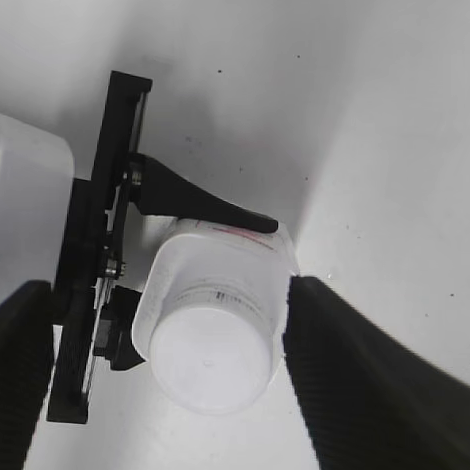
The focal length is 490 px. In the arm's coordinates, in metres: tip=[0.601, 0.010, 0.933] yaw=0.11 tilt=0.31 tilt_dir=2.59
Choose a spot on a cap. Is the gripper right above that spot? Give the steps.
Cap: at (211, 357)
Spot straight below the gripper: (207, 244)
Error right in the image: about 0.007 m
Error up in the image: about -0.026 m
Image right, in the arm's axes = (cos(yaw), sin(yaw)) = (cos(0.11), sin(0.11)) = (0.994, 0.110)
Image up, in the arm's axes = (-sin(yaw), cos(yaw)) = (-0.110, 0.994)
Move = error right * image right + error up * image up = 0.007 * (0.994, 0.110) + (-0.026) * (-0.110, 0.994) = (0.010, -0.025) m
New position = tip + move = (0.601, 0.010) + (0.010, -0.025) = (0.611, -0.015) m
Distance to move = sqrt(0.010^2 + (-0.025)^2) = 0.027 m
Lined up (within 0.02 m)? 0.027 >= 0.02, so no
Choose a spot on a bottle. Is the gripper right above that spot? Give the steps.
Bottle: at (228, 265)
Spot straight below the gripper: (207, 244)
Error right in the image: about 0.008 m
Error up in the image: about -0.006 m
Image right, in the arm's axes = (cos(yaw), sin(yaw)) = (cos(0.11), sin(0.11)) = (0.994, 0.110)
Image up, in the arm's axes = (-sin(yaw), cos(yaw)) = (-0.110, 0.994)
Move = error right * image right + error up * image up = 0.008 * (0.994, 0.110) + (-0.006) * (-0.110, 0.994) = (0.009, -0.005) m
New position = tip + move = (0.601, 0.010) + (0.009, -0.005) = (0.610, 0.005) m
Distance to move = sqrt(0.009^2 + (-0.005)^2) = 0.010 m
Lined up (within 0.02 m)? 0.010 < 0.02, so yes
